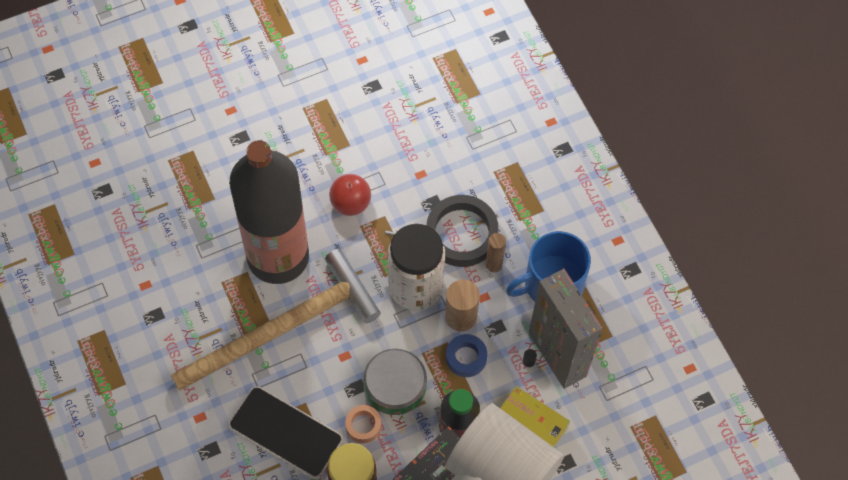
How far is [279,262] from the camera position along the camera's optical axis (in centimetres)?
200.4

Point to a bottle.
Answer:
[458,411]

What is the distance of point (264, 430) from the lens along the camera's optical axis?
6.472 ft

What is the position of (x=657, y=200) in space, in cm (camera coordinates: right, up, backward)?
(49.4, 8.4, -314.2)

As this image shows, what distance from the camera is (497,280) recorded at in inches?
81.76

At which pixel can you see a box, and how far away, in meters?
(564, 328), 1.874 meters

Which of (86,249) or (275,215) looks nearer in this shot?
(275,215)

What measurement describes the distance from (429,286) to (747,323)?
1.235 m

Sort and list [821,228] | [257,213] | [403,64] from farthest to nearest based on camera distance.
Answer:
1. [821,228]
2. [403,64]
3. [257,213]

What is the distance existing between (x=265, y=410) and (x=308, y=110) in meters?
0.467

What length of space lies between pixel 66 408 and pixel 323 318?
1.197 ft

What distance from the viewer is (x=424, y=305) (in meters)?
2.039

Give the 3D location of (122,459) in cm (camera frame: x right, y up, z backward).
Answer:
(-39.8, -29.0, -196.2)

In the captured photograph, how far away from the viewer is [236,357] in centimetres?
200.6

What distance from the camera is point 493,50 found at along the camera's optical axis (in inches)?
87.95

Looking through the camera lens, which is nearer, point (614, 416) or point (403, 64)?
point (614, 416)

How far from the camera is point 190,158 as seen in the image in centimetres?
215.1

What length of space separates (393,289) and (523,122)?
34.4 centimetres

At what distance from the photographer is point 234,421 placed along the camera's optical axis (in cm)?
197.7
